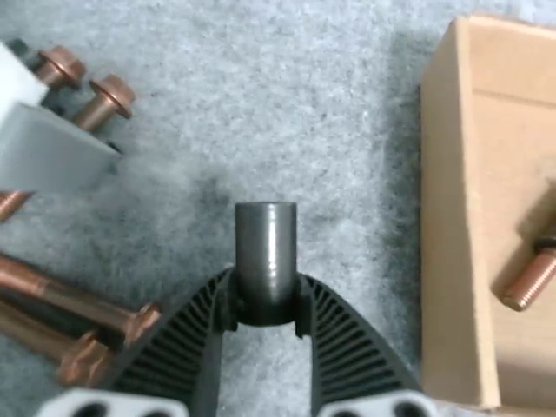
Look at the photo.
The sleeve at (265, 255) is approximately 0.7 inches in width.
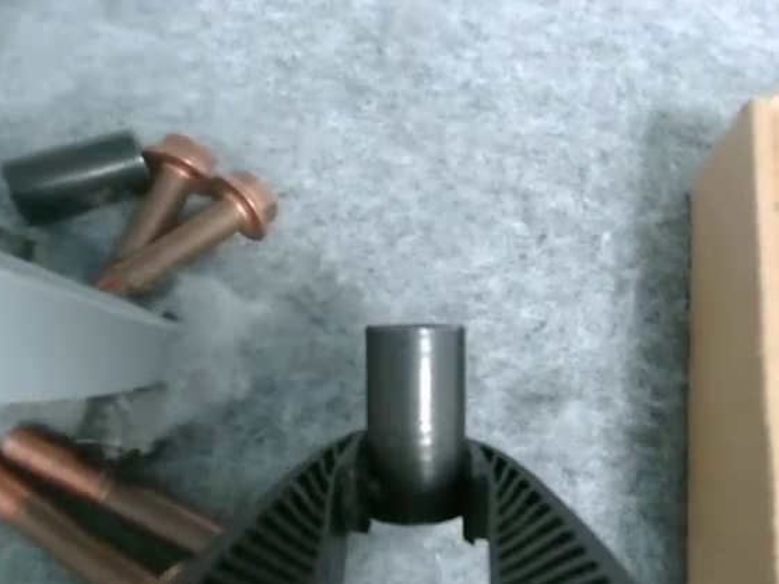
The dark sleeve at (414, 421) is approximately 0.7 inches in width.
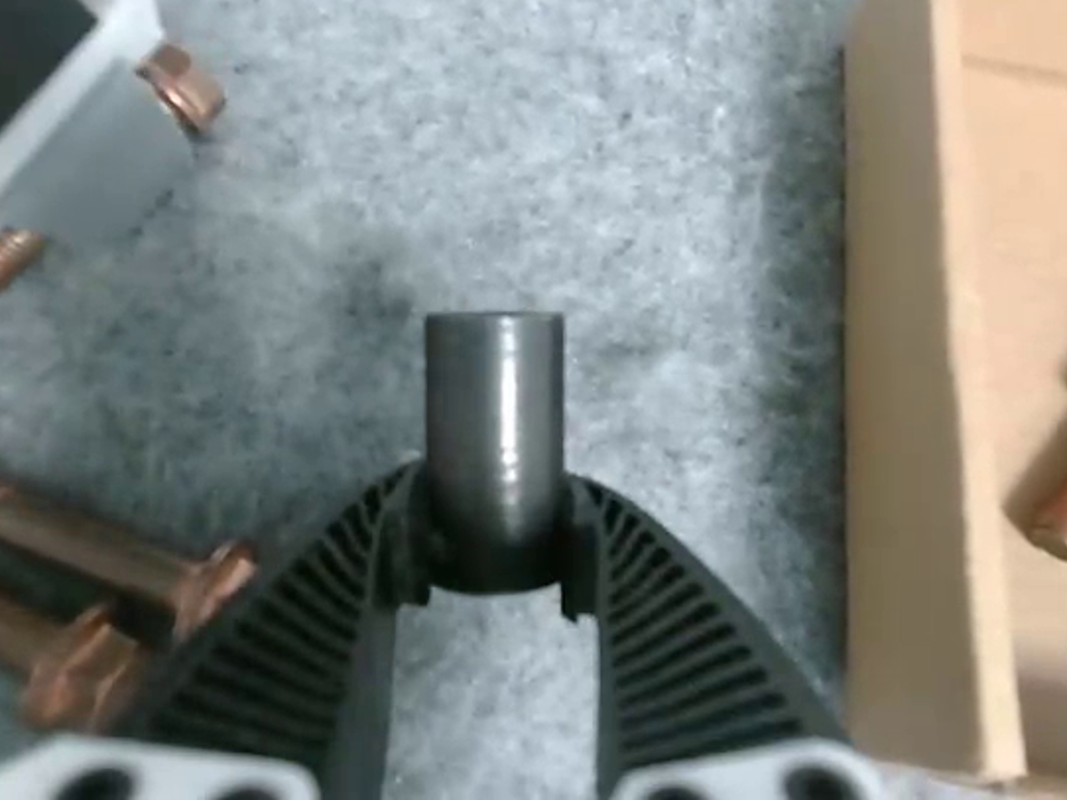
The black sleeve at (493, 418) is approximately 0.7 inches in width.
